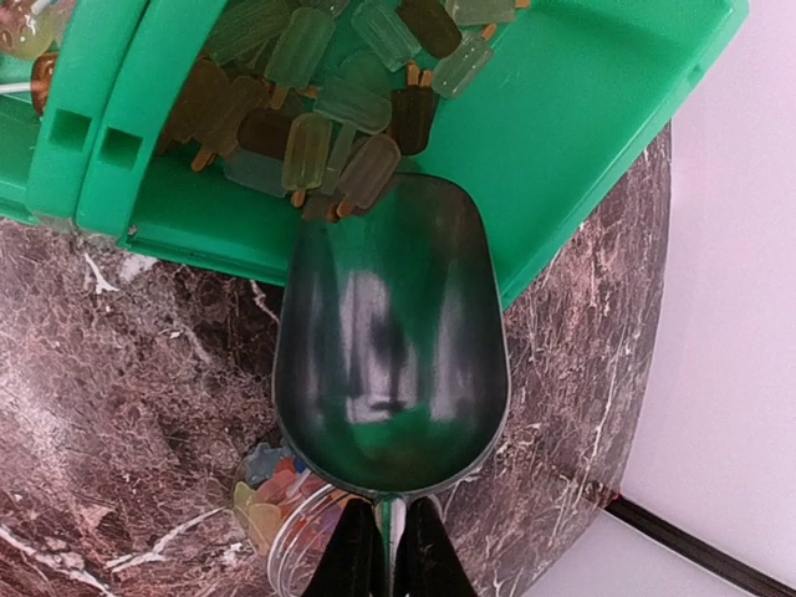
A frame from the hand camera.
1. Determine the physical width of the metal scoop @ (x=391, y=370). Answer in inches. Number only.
2.3
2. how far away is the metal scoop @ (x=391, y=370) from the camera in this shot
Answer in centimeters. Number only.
10.7
